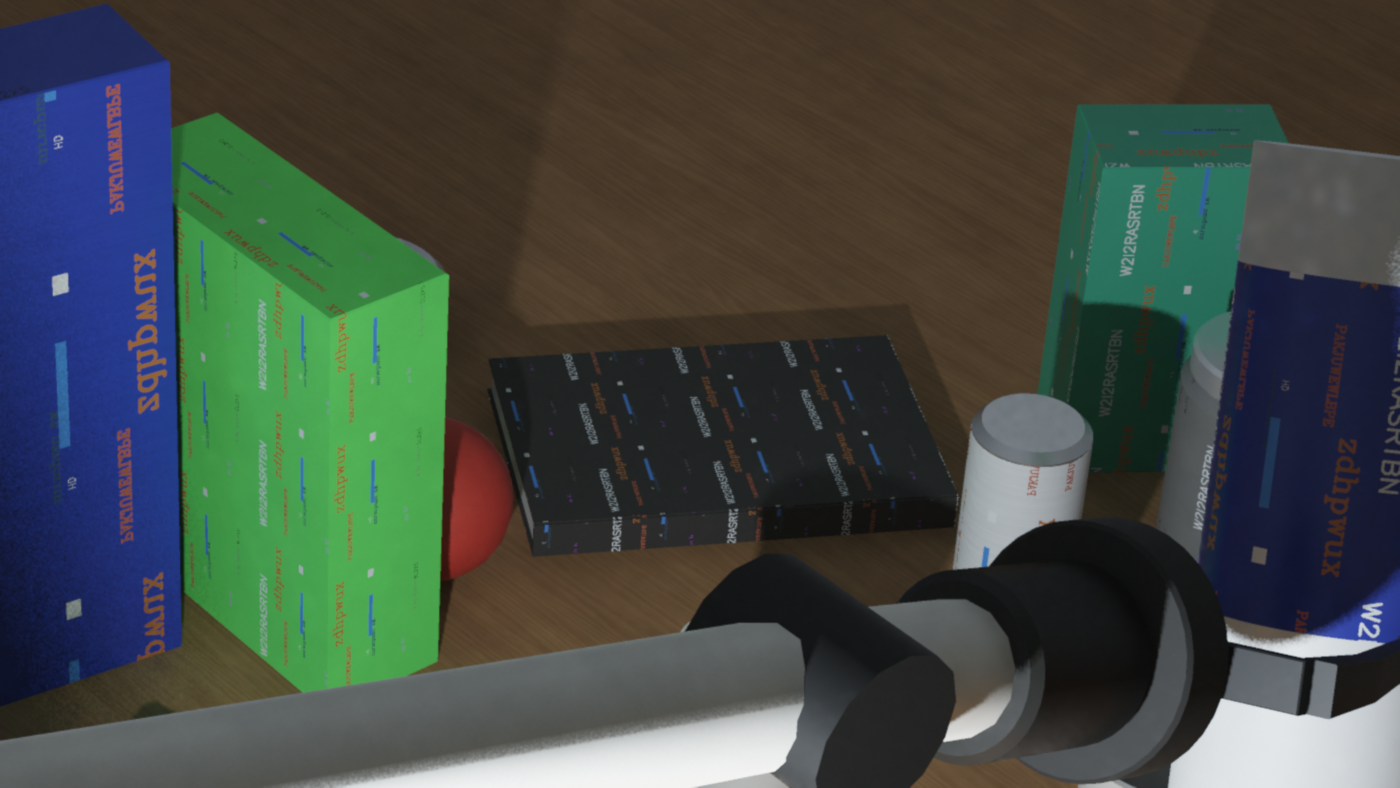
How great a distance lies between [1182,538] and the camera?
5.541 feet

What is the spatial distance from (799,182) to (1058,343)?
26.7cm

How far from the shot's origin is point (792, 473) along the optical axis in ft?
5.681

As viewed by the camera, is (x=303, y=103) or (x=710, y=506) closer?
(x=710, y=506)

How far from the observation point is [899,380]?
1804mm

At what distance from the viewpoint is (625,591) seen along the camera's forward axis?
167.7 centimetres

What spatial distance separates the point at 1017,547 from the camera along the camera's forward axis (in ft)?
3.590

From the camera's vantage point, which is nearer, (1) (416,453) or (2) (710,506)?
(1) (416,453)

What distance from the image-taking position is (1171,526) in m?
1.694

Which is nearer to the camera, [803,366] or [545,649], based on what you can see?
[545,649]

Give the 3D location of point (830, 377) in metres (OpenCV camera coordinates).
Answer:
(0.065, -0.008, 1.802)

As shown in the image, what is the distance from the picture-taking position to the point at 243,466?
157.2cm

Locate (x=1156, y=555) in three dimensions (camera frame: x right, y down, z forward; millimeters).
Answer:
(134, 48, 1070)

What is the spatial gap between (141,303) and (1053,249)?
614mm

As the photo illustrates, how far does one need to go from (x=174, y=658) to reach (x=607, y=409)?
0.266 metres

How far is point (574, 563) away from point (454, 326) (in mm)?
208

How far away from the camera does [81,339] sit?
150.2cm
